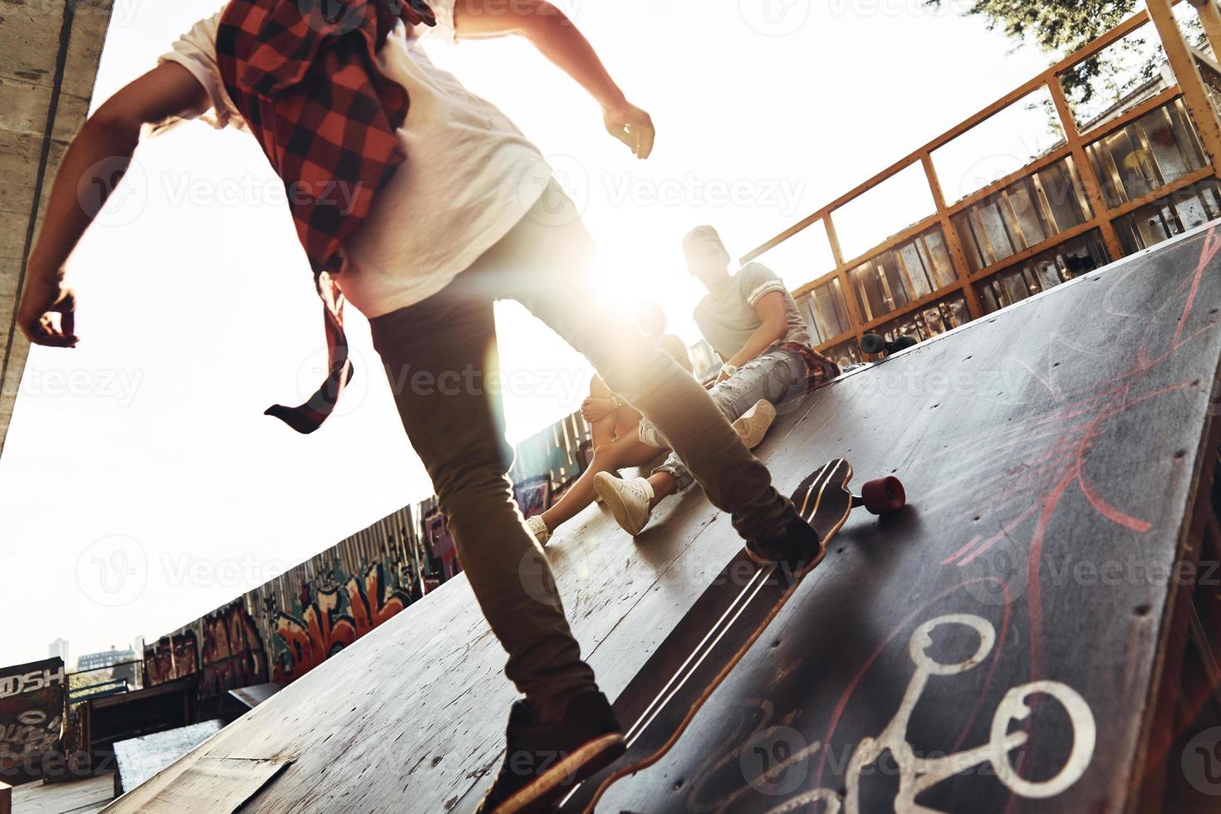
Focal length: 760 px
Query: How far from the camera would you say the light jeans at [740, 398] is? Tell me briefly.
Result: 8.5 ft.
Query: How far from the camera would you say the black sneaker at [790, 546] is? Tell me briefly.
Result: 4.0 ft.
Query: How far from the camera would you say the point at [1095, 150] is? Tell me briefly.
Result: 11.9 ft.
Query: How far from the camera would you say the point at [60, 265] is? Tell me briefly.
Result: 4.0 ft.
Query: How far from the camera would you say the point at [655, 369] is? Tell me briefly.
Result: 4.0 ft.
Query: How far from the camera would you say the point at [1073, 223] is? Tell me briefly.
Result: 12.2 ft.
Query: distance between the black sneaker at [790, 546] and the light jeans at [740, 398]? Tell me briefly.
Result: Looks like 4.6 ft.
